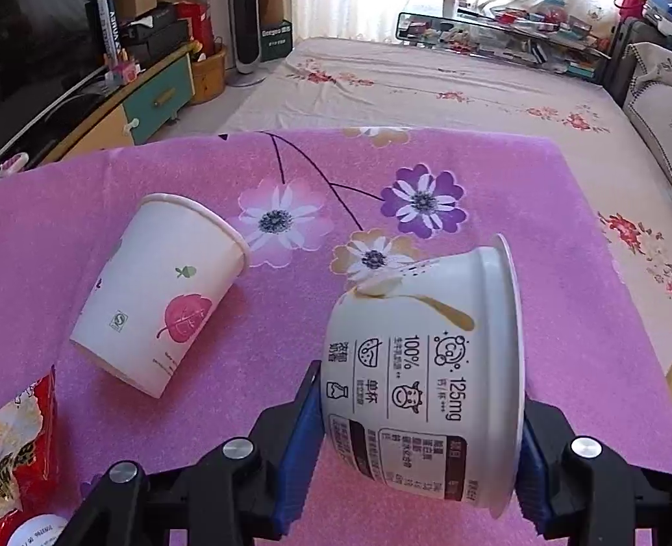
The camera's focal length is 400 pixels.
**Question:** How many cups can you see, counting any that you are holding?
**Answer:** Two cups

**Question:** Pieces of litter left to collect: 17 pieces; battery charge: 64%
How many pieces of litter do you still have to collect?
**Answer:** 17 pieces

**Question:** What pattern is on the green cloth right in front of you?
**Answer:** The cloth is pinkish-purple, with flowers

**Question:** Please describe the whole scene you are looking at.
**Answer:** I'm holding a used white yogurt cup with a brownish drip on it, over a pinkish-purple cloth with a flower pattern. A white paper cup with a leaf print lies on its side to the left, near a red and gold wrapper. Behind the cloth is a room with a pale floral-covered surface, a cabinet with a green drawer and a cluttered glass shelf.

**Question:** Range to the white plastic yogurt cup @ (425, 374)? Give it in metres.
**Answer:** 0.086 m

